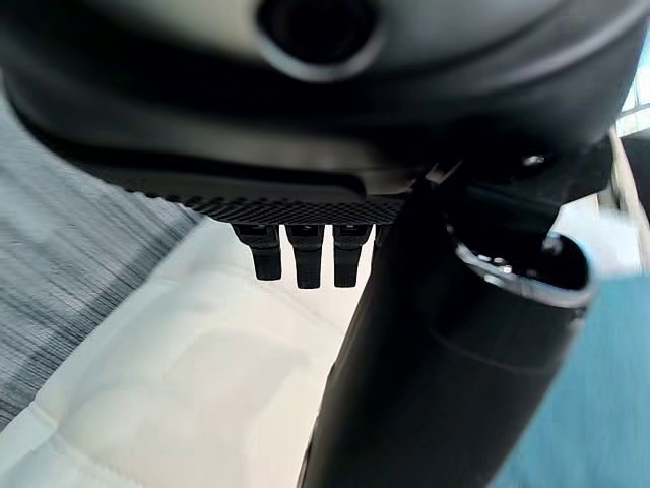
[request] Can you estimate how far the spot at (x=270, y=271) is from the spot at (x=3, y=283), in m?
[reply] About 0.535 m apart.
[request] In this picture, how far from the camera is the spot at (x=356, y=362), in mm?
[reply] Estimated at 82 mm.
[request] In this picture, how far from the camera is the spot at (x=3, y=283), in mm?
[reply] Roughly 441 mm.
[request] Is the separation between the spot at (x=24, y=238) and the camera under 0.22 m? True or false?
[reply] False
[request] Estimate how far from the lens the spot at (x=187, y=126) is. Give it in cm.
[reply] Roughly 5.5 cm from the viewpoint.
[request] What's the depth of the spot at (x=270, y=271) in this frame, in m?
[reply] Around 0.158 m.
